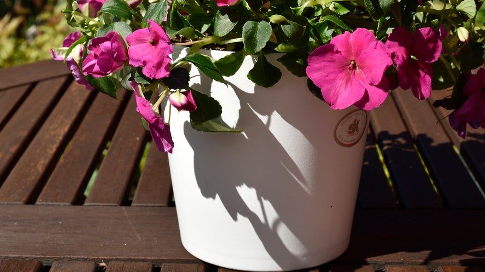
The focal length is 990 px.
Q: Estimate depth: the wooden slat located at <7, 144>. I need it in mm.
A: 859 mm
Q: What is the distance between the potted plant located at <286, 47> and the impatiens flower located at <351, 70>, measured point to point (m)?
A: 0.043 m
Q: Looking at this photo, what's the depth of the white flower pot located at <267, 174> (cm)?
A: 65.1 cm
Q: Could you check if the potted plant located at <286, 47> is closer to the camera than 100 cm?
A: yes
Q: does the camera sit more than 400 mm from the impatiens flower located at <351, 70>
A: yes
